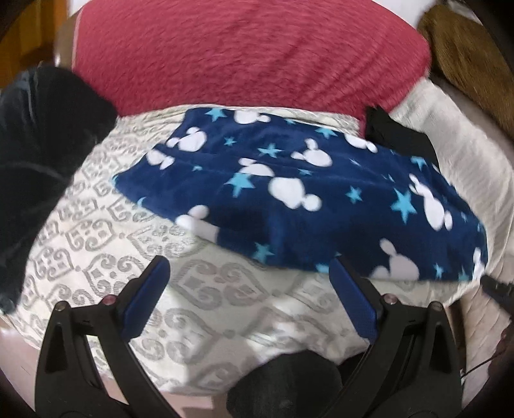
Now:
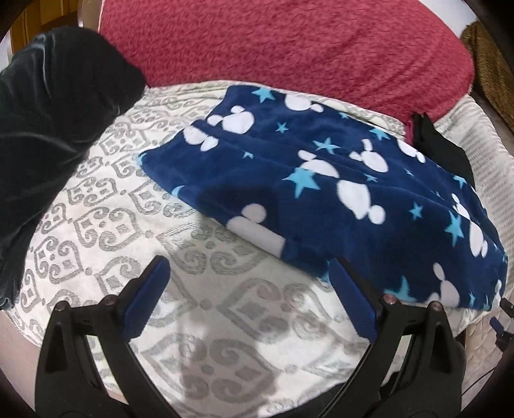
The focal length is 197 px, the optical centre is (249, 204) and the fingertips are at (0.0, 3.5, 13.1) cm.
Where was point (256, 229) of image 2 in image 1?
[199, 224]
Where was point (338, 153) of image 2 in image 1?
[281, 155]
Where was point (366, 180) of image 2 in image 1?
[300, 174]
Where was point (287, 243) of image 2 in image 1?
[224, 232]
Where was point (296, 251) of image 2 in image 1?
[232, 238]
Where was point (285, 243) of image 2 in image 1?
[222, 232]
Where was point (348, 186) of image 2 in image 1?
[281, 181]
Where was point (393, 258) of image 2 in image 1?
[331, 239]
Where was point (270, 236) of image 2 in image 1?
[210, 228]
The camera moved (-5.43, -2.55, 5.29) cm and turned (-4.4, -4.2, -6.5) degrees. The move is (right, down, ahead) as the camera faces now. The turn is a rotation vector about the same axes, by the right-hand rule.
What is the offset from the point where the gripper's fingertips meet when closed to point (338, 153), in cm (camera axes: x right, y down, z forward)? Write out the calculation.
Same point in image 1: (281, 155)
Lens distortion: too large to triangulate
Estimated depth ~ 30.8 cm
Right of the camera ~ 15.4 cm
Down from the camera ~ -8.9 cm
From the fingertips = (right, down, depth) - fingertips = (15.4, -8.9, 30.8) - (0.0, 3.5, 13.1) = (15.4, -12.4, 17.7) cm
Between the fingers? no
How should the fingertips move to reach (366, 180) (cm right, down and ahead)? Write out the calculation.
Same point in image 1: (300, 174)
Lens distortion: too large to triangulate
Estimated depth ~ 23.8 cm
Right of the camera ~ 16.3 cm
Down from the camera ~ -3.3 cm
From the fingertips = (right, down, depth) - fingertips = (16.3, -3.3, 23.8) - (0.0, 3.5, 13.1) = (16.3, -6.8, 10.7) cm
Between the fingers? no
